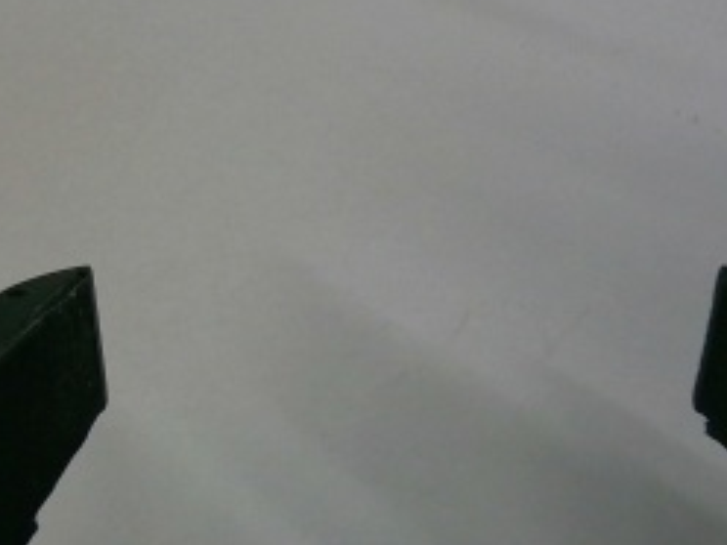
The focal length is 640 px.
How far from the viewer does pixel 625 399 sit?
0.421 feet

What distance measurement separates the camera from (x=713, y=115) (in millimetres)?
162

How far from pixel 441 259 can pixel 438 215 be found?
13 mm

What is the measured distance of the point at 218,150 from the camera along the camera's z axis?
18.0 centimetres

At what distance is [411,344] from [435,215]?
35mm

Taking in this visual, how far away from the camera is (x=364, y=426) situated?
5.21 inches

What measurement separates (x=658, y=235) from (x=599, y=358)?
35 mm

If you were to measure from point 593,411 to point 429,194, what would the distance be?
0.06 m

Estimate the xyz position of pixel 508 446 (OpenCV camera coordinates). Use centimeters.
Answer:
(2.8, 3.4, 12.7)

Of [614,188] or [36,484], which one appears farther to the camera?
[614,188]

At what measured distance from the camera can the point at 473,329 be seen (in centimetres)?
14.1

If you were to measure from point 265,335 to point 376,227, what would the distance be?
38 millimetres

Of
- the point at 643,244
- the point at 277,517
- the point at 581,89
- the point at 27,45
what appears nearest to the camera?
the point at 277,517

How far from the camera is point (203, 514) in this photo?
0.13 meters

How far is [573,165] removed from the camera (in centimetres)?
16.0

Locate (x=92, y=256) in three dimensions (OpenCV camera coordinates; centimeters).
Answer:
(-7.2, -0.4, 16.6)

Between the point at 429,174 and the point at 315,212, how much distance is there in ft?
0.10

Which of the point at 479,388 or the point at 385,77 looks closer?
the point at 479,388

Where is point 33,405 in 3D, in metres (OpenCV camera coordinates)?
(-0.038, 0.015, 0.073)

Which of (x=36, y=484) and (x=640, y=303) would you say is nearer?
(x=36, y=484)

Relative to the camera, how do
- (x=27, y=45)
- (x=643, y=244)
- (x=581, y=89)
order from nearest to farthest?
1. (x=643, y=244)
2. (x=581, y=89)
3. (x=27, y=45)

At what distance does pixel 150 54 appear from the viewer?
209 mm

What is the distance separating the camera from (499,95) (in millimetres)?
176
